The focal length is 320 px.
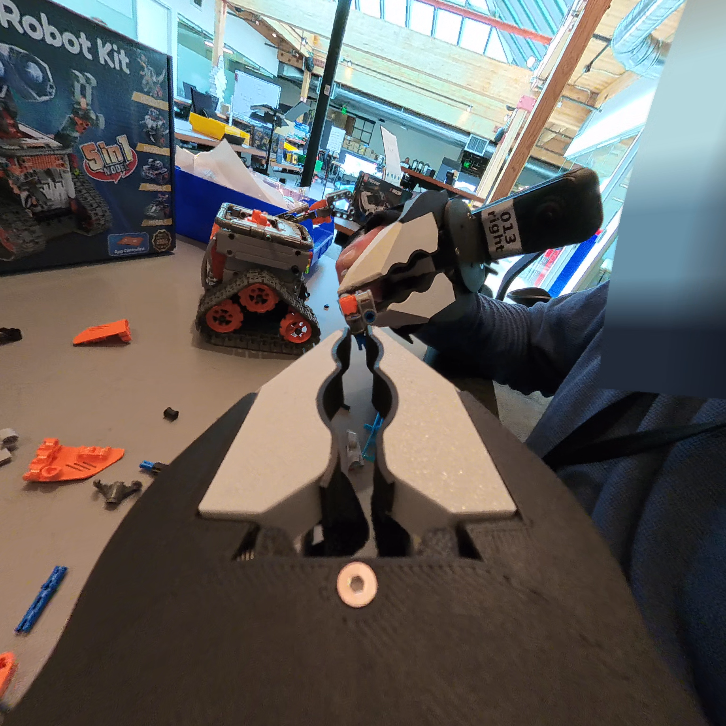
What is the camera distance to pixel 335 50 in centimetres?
124.0

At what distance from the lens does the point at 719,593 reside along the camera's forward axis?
0.506ft

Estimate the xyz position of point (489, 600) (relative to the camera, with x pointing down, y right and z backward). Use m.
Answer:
(0.035, 0.019, -0.048)

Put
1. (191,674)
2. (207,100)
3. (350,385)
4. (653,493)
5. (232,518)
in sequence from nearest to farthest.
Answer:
(191,674)
(232,518)
(653,493)
(350,385)
(207,100)

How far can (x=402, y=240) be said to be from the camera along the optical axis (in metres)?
0.195

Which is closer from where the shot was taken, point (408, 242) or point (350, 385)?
point (408, 242)

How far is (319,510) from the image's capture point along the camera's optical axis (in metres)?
0.072

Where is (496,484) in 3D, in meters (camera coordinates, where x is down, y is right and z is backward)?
(0.026, 0.029, -0.069)

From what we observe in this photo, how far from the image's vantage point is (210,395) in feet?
0.890

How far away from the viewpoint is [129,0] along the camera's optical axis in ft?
15.727

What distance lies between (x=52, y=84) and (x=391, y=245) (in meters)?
0.359

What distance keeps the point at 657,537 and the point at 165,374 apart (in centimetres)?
36.3

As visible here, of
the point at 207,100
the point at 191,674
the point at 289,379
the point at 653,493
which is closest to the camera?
the point at 191,674

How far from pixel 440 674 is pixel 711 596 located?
208mm

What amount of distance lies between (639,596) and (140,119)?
596 mm

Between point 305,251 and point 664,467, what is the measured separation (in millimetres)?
336

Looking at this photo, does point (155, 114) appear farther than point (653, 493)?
Yes

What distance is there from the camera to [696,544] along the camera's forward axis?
171mm

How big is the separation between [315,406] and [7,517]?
19.3 centimetres

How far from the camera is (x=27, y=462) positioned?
0.182m

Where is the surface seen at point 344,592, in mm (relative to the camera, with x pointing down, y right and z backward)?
(36, -3, -50)

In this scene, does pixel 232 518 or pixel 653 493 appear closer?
pixel 232 518

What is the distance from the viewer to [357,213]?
71.83 inches
